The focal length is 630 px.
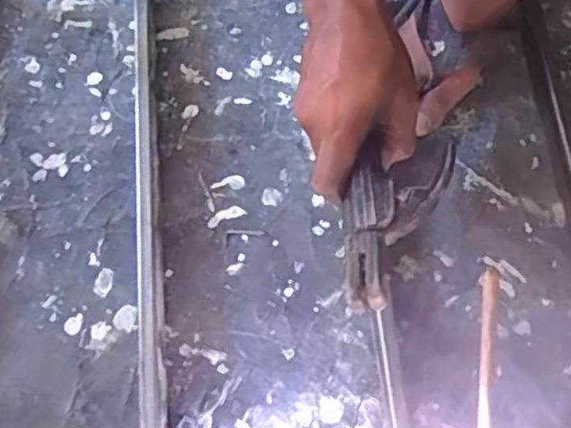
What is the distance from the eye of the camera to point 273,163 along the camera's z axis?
0.555m

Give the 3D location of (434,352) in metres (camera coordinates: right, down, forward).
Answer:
(0.117, 0.108, 0.497)

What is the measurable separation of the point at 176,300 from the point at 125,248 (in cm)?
6.1

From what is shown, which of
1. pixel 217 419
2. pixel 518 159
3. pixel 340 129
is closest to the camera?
pixel 340 129

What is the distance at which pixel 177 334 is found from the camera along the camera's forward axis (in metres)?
0.514

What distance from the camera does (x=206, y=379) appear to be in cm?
50.0

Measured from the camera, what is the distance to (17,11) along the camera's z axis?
610mm

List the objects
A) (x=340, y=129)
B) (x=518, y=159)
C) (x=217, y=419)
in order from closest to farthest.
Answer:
(x=340, y=129) → (x=217, y=419) → (x=518, y=159)

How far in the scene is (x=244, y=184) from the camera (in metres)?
0.549

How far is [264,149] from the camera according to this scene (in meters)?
0.559

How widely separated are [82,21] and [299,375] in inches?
15.05

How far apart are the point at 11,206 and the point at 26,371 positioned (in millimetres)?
133

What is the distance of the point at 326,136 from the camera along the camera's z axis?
405 millimetres

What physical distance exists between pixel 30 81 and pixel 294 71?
0.237 m

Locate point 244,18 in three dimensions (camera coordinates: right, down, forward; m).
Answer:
(-0.039, -0.189, 0.603)

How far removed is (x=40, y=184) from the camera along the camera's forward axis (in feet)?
1.810

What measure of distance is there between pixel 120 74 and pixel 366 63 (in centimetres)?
27.7

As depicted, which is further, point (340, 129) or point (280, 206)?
point (280, 206)

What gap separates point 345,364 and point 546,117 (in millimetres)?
286

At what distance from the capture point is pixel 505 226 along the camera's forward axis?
52.0cm

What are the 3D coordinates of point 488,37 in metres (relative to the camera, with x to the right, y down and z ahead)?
(0.172, -0.149, 0.513)

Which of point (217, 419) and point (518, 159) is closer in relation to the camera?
point (217, 419)
